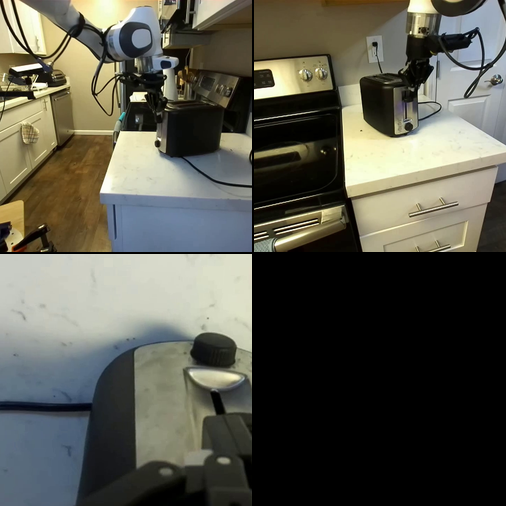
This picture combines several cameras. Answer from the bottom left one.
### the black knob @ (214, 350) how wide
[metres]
Approximately 0.027 m.

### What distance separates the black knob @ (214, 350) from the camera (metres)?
Approximately 0.250 m.

